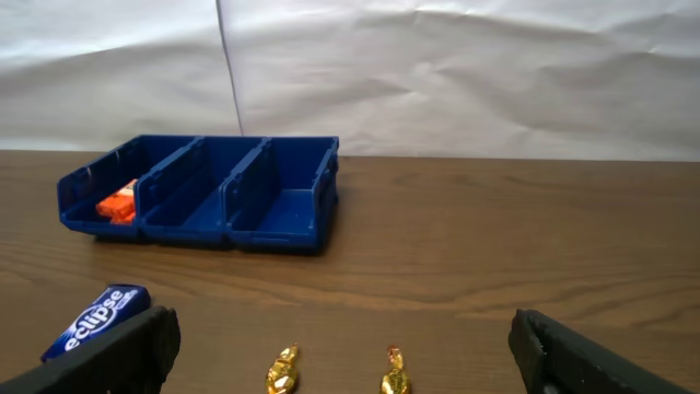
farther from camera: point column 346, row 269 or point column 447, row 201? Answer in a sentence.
Point column 447, row 201 lies farther out.
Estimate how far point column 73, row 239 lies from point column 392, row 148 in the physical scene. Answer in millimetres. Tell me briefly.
About 458 mm apart.
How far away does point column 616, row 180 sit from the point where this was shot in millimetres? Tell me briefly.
About 520 mm.
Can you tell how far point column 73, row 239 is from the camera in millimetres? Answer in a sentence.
I'd estimate 440 mm.
